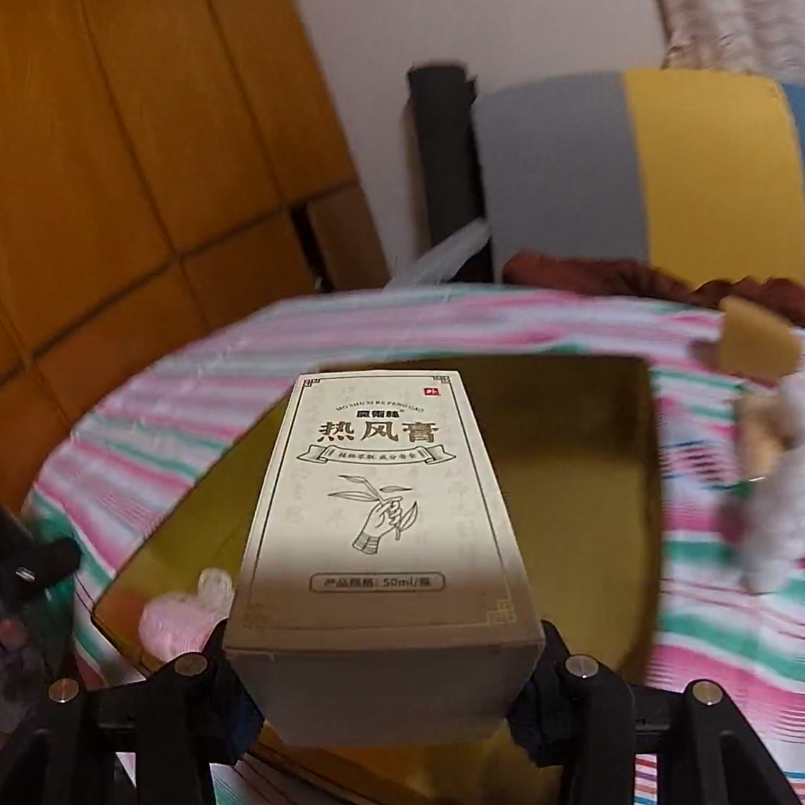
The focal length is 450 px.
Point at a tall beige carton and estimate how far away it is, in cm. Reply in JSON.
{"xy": [384, 619], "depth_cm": 7.0}
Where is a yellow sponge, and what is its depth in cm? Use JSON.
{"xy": [758, 347], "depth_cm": 24.6}
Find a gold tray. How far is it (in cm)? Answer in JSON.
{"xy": [569, 426], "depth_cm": 29.5}
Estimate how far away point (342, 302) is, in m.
0.661
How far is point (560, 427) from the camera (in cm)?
29.8
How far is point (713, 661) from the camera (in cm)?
13.9
